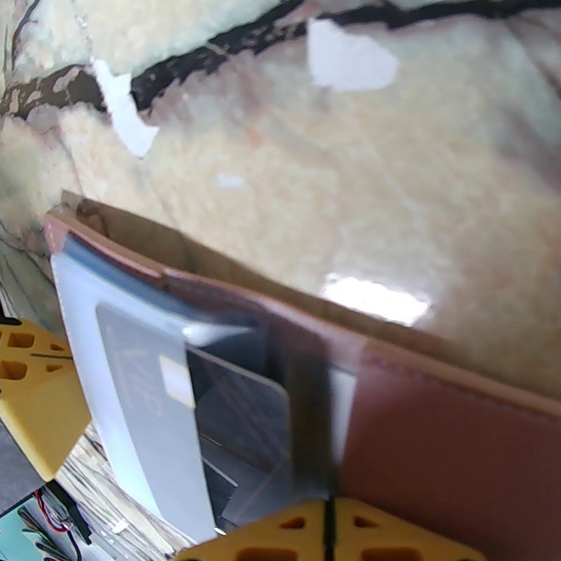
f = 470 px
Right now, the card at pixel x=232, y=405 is 1.2 in from the gripper tips.
